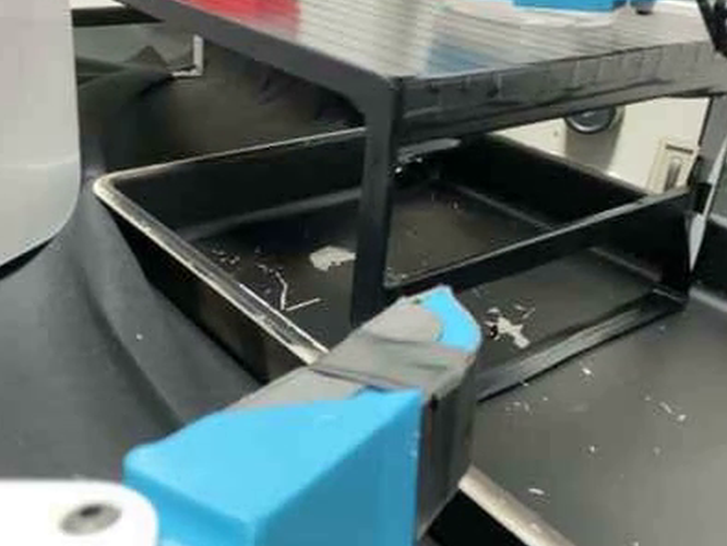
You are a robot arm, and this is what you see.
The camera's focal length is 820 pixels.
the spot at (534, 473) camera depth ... 14.2 inches
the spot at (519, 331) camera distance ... 18.2 inches
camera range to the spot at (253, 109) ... 31.8 inches
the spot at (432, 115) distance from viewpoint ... 11.3 inches
